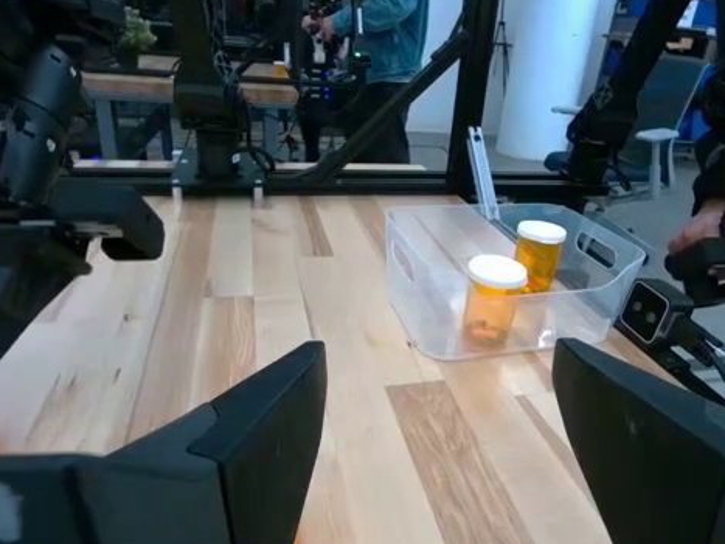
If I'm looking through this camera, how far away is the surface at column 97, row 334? I'd estimate 0.406 metres.
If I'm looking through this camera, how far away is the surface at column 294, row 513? I'd estimate 0.086 metres.
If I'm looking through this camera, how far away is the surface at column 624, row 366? I'd estimate 0.085 metres.
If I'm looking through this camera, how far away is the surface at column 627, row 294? I'd estimate 0.432 metres.
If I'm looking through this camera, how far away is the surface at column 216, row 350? I'd estimate 0.397 metres.
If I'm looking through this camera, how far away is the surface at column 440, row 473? I'd estimate 0.296 metres.
